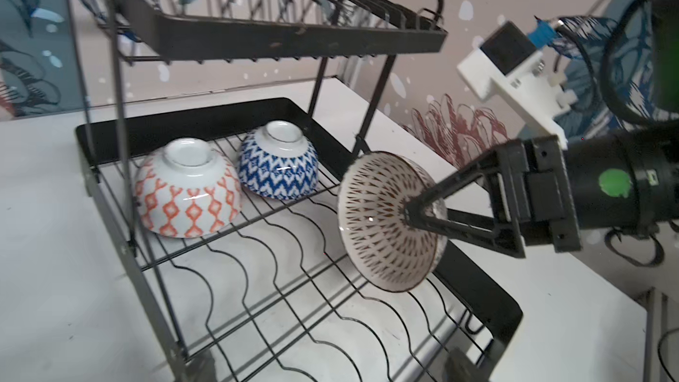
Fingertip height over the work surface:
8.1 inches
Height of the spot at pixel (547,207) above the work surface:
8.3 inches
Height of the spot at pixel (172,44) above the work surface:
9.3 inches
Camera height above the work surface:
11.8 inches
